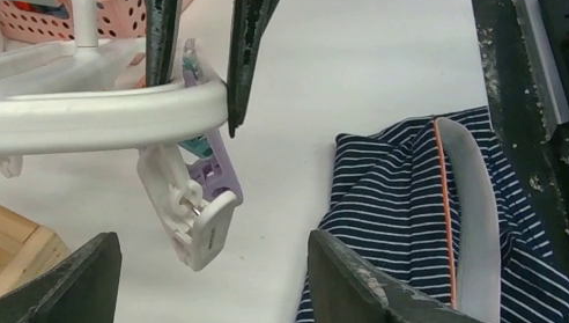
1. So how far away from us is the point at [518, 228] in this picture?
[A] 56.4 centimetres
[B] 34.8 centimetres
[B] 34.8 centimetres
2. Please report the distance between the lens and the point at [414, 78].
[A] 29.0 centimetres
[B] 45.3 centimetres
[B] 45.3 centimetres
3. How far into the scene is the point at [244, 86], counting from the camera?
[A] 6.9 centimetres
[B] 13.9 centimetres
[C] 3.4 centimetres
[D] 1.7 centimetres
[B] 13.9 centimetres
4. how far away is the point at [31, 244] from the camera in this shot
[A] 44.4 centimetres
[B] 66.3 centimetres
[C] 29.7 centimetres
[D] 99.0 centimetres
[C] 29.7 centimetres
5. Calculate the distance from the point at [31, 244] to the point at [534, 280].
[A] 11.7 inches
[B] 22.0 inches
[A] 11.7 inches
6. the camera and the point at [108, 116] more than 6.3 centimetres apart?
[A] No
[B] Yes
[B] Yes
